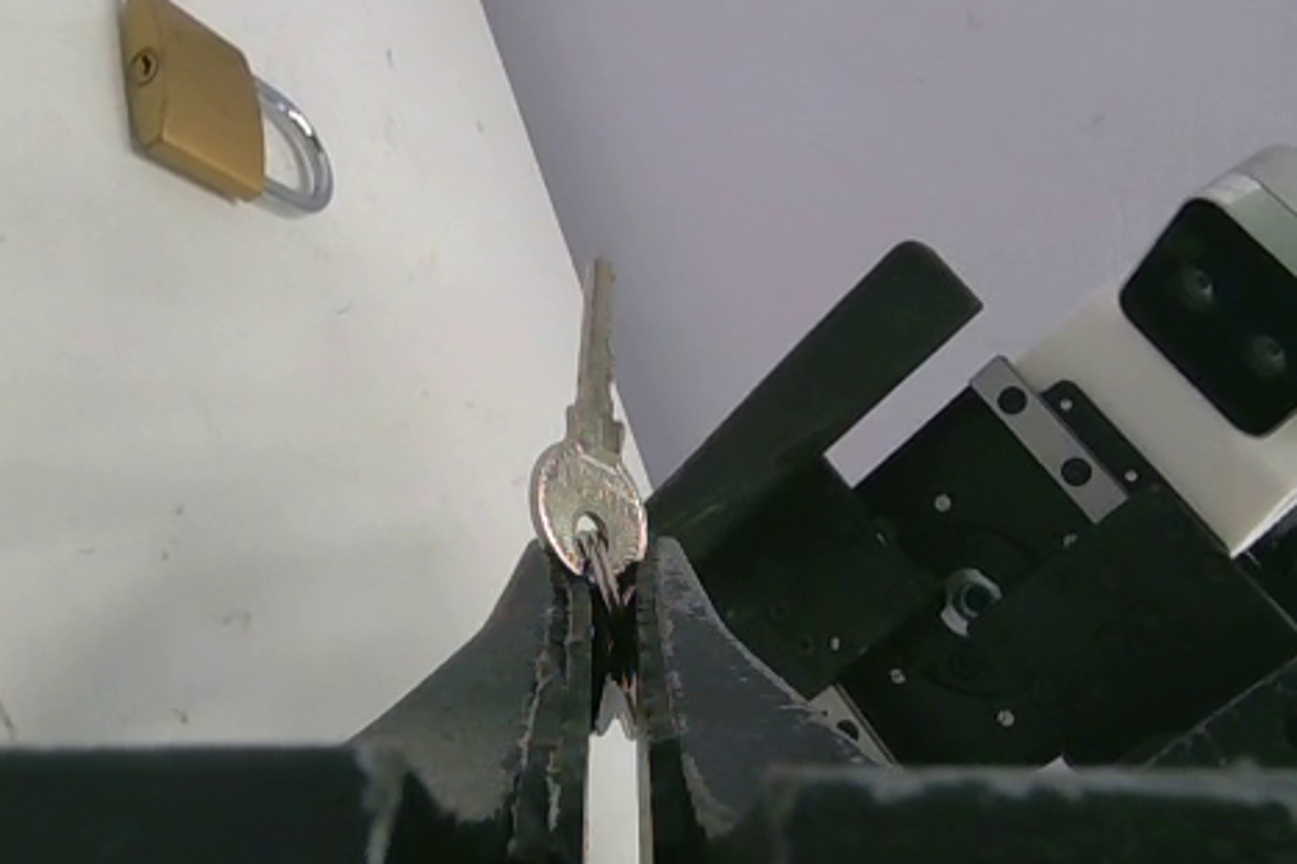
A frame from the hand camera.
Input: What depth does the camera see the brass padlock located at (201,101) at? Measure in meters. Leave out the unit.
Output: 0.385
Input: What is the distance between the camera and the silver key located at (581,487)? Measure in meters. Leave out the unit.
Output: 0.126
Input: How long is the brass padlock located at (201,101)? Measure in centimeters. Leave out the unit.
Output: 10.0
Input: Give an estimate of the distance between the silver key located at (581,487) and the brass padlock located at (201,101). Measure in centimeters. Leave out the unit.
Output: 32.1
